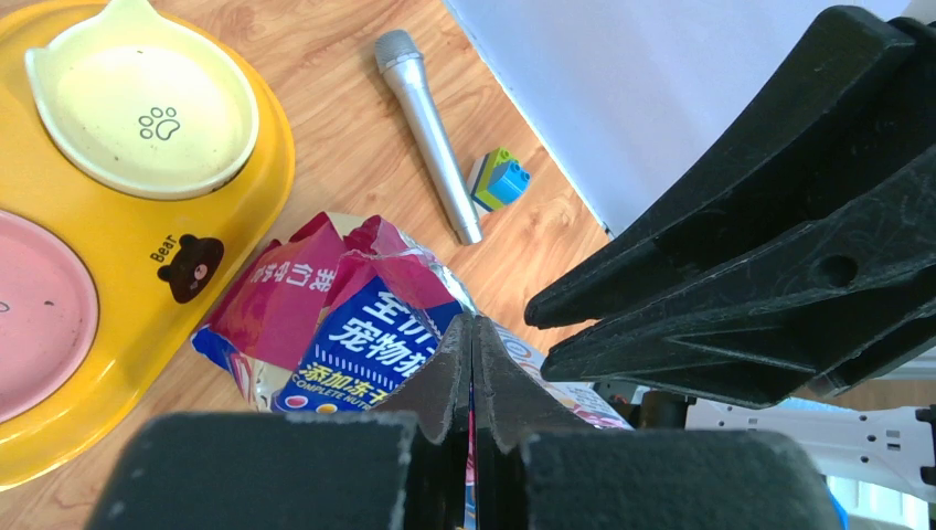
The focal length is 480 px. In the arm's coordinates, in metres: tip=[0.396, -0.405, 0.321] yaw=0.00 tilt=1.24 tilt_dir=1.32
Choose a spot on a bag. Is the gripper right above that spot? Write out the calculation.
Bag: pixel (332, 320)
Where the gripper would land: (338, 351)
Error right in the picture: about -0.007 m
Error up in the picture: about 0.013 m
Picture right, in the arm's axes = (cos(yaw), sin(yaw)) = (cos(0.00), sin(0.00)) = (1.000, 0.000)
Picture up, in the arm's axes = (-sin(yaw), cos(yaw)) = (0.000, 1.000)
Move = error right * picture right + error up * picture up = -0.007 * (1.000, 0.000) + 0.013 * (0.000, 1.000) = (-0.007, 0.013) m
New position = tip + move = (0.396, -0.405) + (-0.007, 0.013) = (0.389, -0.392) m
Length of the move = sqrt((-0.007)^2 + 0.013^2) = 0.015 m
Lined up (within 0.02 m)? 0.015 < 0.02, so yes
